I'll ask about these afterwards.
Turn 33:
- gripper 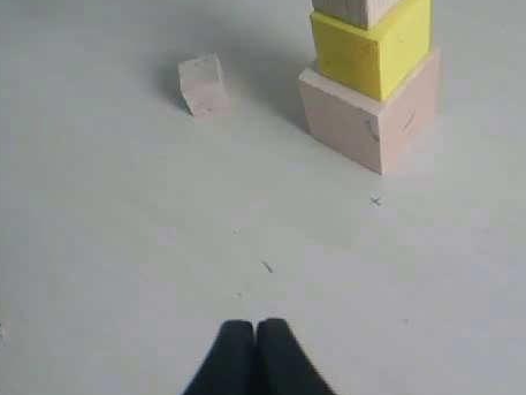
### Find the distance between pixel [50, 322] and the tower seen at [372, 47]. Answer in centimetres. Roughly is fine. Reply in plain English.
About 35 cm, straight-line.

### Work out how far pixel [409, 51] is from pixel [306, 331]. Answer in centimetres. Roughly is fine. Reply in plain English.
Best guess: 22 cm.

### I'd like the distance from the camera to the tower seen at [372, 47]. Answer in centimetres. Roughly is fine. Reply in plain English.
Depth: 39 cm.

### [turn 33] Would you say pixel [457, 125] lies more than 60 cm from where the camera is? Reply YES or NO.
NO

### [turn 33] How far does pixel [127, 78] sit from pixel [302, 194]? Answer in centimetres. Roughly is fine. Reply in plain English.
Straight line: 26 cm.

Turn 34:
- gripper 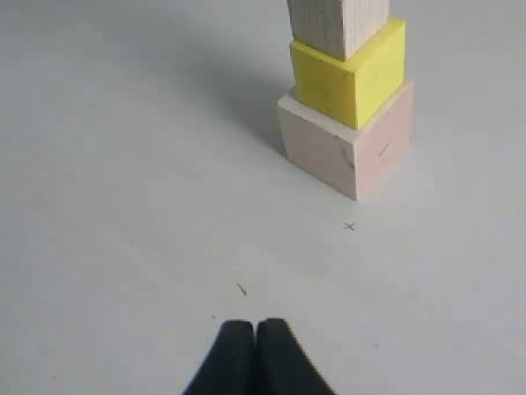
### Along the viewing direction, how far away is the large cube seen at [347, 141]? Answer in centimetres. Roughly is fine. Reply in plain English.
Looks like 44 cm.

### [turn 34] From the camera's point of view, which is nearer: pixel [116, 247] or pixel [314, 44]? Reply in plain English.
Pixel [314, 44] sits closer.

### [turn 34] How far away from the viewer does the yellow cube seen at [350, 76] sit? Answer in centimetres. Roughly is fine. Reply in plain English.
The yellow cube seen at [350, 76] sits about 40 cm away.

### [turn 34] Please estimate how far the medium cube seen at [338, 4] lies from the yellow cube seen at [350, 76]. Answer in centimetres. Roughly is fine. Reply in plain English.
5 cm or so.

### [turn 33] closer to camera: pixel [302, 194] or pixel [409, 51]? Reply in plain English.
I'd say pixel [409, 51].

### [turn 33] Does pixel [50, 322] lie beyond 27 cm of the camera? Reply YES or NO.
YES

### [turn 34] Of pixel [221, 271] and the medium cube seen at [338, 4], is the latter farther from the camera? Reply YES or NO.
NO

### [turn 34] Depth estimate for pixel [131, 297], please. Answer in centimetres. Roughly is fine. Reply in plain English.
Approximately 49 cm.

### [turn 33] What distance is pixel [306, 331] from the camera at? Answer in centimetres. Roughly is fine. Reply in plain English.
I'd say 44 cm.

